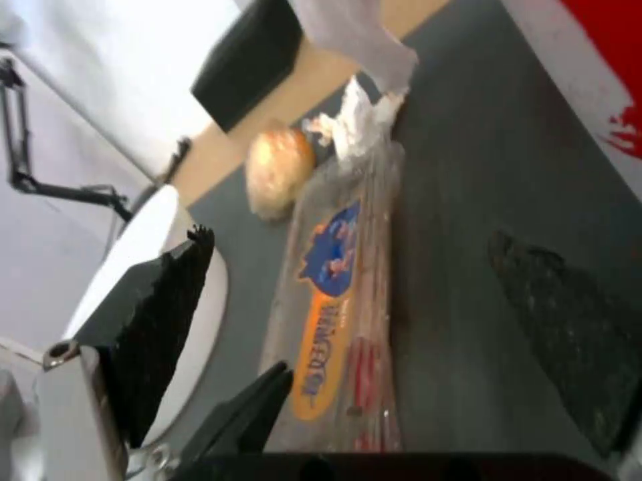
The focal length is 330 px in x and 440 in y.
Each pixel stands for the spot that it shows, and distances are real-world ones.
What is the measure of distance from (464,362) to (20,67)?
1109 mm

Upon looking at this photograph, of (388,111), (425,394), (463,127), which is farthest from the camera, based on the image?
(388,111)

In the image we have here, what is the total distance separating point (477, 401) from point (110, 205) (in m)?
0.911

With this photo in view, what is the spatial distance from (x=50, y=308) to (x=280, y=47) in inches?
37.52

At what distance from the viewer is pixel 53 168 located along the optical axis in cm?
91.5

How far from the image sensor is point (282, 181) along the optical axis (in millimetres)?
345

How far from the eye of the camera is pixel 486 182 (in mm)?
229

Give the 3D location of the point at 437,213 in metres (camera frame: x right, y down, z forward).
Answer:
(0.086, -0.015, 0.245)

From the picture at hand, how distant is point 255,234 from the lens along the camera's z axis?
40.7cm

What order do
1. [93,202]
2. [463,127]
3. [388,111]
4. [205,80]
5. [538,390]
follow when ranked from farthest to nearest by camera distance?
[93,202] > [205,80] > [388,111] > [463,127] > [538,390]

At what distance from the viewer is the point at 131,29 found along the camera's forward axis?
73.4 centimetres

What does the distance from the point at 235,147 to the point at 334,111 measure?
28.0 cm

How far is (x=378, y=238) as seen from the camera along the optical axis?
23.9cm

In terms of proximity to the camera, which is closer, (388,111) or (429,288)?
(429,288)

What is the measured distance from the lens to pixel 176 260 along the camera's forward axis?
10.1 centimetres

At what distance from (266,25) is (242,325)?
0.416m

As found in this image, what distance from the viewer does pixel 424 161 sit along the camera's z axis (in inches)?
10.85

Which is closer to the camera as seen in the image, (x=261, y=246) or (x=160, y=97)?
(x=261, y=246)

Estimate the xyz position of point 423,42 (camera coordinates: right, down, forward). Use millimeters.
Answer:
(109, -161, 352)

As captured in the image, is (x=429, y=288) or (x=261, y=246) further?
(x=261, y=246)

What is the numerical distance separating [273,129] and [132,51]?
24.43 inches

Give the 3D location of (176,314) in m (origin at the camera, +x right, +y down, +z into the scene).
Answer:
(-0.044, 0.017, 0.098)

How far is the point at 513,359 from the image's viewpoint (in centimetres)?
17.2
